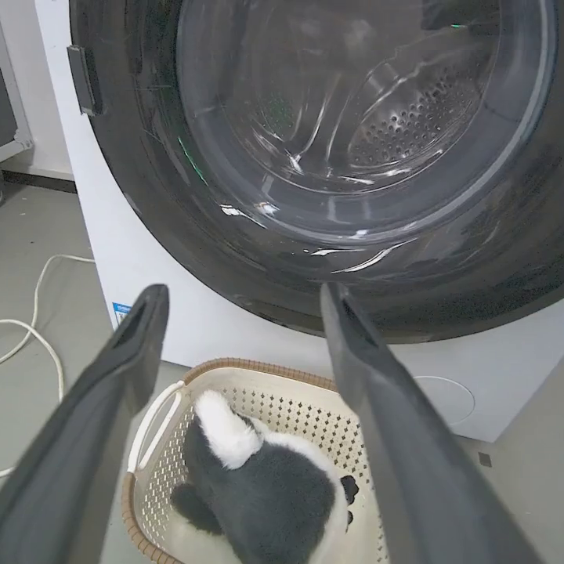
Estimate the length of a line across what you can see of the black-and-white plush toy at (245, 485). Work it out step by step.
Real size ≈ 20.2 cm
Edge pixels: (183, 452), (342, 537)
Apparent size = √((342 − 183)² + (537 − 452)²) = 180 px
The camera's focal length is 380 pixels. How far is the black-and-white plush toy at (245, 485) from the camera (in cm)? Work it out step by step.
Depth = focal length × real size ÷ apparent size = 380 × 20.2 ÷ 180 = 42.6 cm
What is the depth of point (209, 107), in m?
0.401
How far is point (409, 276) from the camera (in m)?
0.372
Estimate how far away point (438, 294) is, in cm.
36.7
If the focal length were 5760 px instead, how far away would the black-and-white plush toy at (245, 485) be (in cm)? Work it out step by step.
Depth = focal length × real size ÷ apparent size = 5760 × 20.2 ÷ 180 = 646.4 cm
